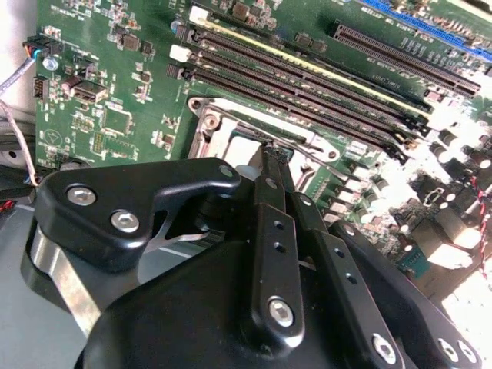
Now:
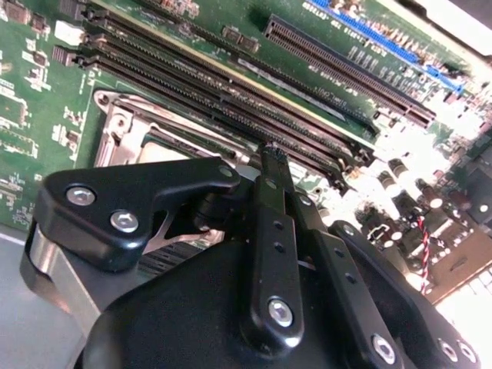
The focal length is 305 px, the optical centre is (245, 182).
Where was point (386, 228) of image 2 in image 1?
[441, 191]
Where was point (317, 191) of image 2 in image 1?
[376, 165]
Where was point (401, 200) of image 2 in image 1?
[452, 165]
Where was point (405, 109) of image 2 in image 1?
[453, 84]
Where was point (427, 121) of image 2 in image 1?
[473, 93]
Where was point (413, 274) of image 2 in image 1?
[471, 228]
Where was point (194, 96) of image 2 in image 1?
[271, 93]
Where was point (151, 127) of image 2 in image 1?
[237, 124]
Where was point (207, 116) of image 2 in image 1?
[284, 109]
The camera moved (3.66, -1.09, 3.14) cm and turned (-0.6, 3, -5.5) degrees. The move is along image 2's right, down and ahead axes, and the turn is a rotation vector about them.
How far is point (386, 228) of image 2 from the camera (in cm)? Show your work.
In image 1: (441, 191)
Lens distortion: small
With the camera's turn undone = (441, 191) rotated by (0.6, -3, 5.5) degrees = (418, 205)
Shift in x = 418 - 386 = 32 px
Pixels from centre = 418 - 245 = 173 px
Depth = (focal length * move right - pixels from centre * move ahead) / shift = (305 * 3.66 - 173 * 3.14) / 32 = (1116.3 - 543.22) / 32 = 573.08 / 32 = 17.9 cm
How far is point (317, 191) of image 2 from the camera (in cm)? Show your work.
In image 1: (376, 165)
Lens distortion: small
With the camera's turn undone = (376, 165) rotated by (0.6, -3, 5.5) degrees = (359, 174)
Shift in x = 359 - 317 = 42 px
Pixels from centre = 359 - 245 = 114 px
Depth = (focal length * move right - pixels from centre * move ahead) / shift = (305 * 3.66 - 114 * 3.14) / 42 = (1116.3 - 357.96) / 42 = 758.34 / 42 = 18.1 cm
